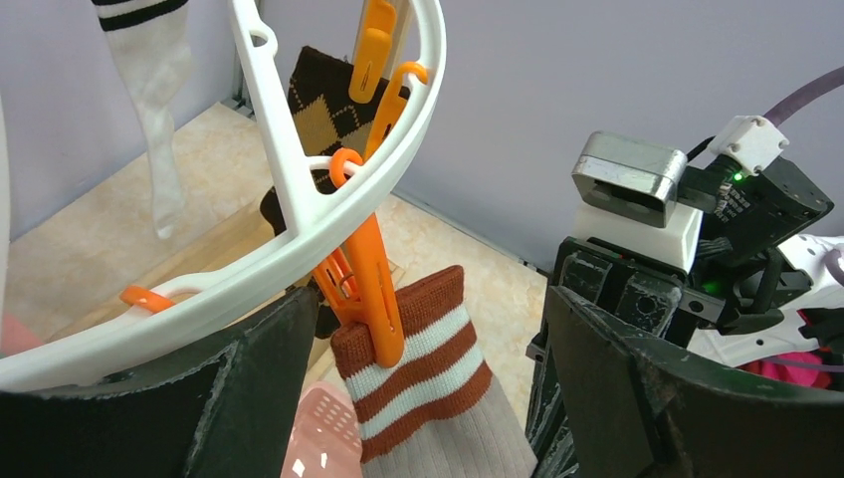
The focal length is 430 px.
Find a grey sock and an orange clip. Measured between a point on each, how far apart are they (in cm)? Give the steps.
Grey sock: pixel (424, 373), depth ≈ 17.2 cm
Orange clip: pixel (377, 288), depth ≈ 14.4 cm
Difference across the image ≈ 4.0 cm
Depth difference = 17.2 - 14.4 = 2.8 cm
Distance = √(difference across the image² + depth difference²) = √(4.0² + 2.8²) = 4.9 cm
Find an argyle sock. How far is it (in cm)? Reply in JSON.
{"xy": [328, 110], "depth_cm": 26.5}
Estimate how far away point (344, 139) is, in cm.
27.9
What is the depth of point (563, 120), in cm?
69.2
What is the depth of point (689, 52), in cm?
57.7
